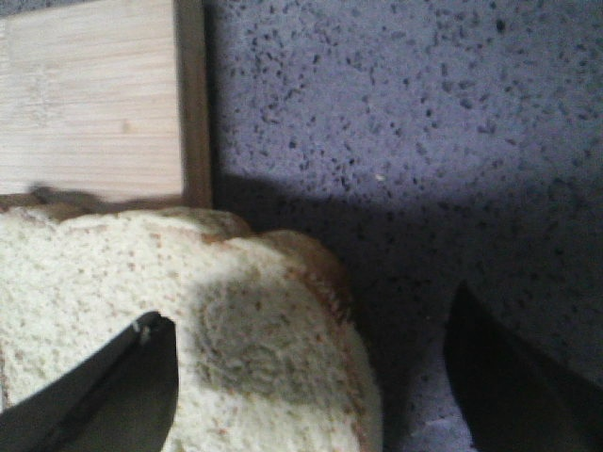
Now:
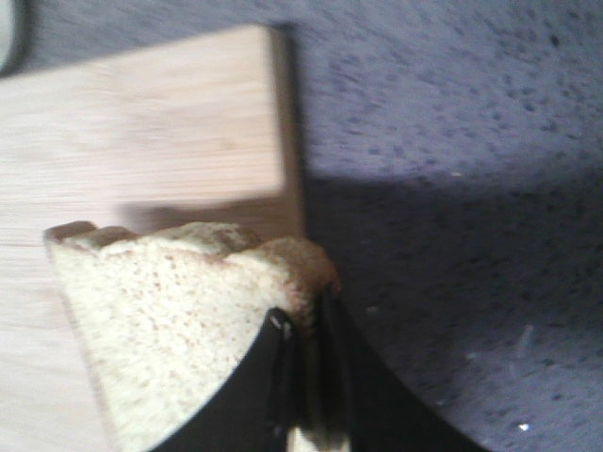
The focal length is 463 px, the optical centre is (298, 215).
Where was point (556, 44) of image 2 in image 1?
[501, 30]
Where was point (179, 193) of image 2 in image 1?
[73, 178]
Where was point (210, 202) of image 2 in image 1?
[105, 192]
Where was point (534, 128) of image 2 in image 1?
[470, 129]
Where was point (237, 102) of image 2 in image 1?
[137, 75]
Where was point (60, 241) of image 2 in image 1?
moved
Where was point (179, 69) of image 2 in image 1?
[76, 33]
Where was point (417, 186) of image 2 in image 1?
[338, 189]
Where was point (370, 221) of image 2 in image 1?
[285, 226]
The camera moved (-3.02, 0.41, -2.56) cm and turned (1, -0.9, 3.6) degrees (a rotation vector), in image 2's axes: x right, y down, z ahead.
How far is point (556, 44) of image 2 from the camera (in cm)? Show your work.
Same point in image 1: (501, 30)
Lens distortion: small
With the camera's turn undone = (501, 30) rotated by (-1, 0.9, -3.6) degrees = (496, 26)
Shift in x = 496 - 556 = -60 px
Pixels from centre = 496 - 298 = 198 px
Depth = (focal length * move right - pixels from centre * move ahead) / shift = (463 * (-3.02) - 198 * (-2.56)) / (-60) = (-1398.26 - (-506.88)) / (-60) = -891.38 / (-60) = 14.9 cm
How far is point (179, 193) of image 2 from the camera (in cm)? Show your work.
Same point in image 1: (73, 178)
Lens distortion: small
With the camera's turn undone = (73, 178) rotated by (-1, 0.9, -3.6) degrees = (81, 200)
Shift in x = 81 - 179 = -98 px
Pixels from centre = 81 - 298 = -217 px
Depth = (focal length * move right - pixels from centre * move ahead) / shift = (463 * (-3.02) - (-217) * (-2.56)) / (-98) = (-1398.26 - 555.52) / (-98) = -1953.78 / (-98) = 19.9 cm
